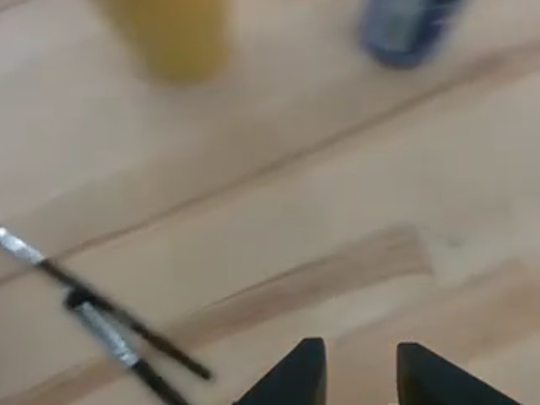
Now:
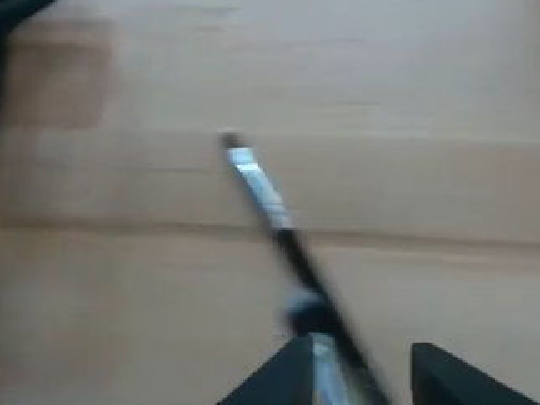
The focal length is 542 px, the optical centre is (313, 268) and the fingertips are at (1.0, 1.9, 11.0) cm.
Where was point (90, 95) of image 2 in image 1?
out of view
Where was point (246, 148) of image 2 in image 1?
[0, 227]
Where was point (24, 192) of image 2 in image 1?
out of view
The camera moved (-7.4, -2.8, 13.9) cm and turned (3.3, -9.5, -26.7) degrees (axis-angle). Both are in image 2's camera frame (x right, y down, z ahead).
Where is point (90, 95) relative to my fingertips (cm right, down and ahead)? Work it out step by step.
Match in image 1: out of view, so can't triangulate
Depth: about 17.2 cm
Right of the camera = (x - centre x) * depth / focal length = (90 - 313) * 17.2 / 542 = -7.1 cm
Down from the camera = (y - centre y) * depth / focal length = (95 - 268) * 17.2 / 542 = -5.5 cm
Offset = (right, down, depth) - fingertips = (-7.1, -5.5, 17.2) - (1.0, 1.9, 11.0) = (-8.1, -7.4, 6.2) cm
If I closed now, would that point be between the fingertips? no
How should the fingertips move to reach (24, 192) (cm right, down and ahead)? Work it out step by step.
Match in image 1: out of view, so can't triangulate
Depth: about 16.7 cm
Right of the camera = (x - centre x) * depth / focal length = (24 - 313) * 16.7 / 542 = -8.9 cm
Down from the camera = (y - centre y) * depth / focal length = (192 - 268) * 16.7 / 542 = -2.3 cm
Offset = (right, down, depth) - fingertips = (-8.9, -2.3, 16.7) - (1.0, 1.9, 11.0) = (-9.9, -4.2, 5.7) cm
If I closed now, would that point be between the fingertips? no
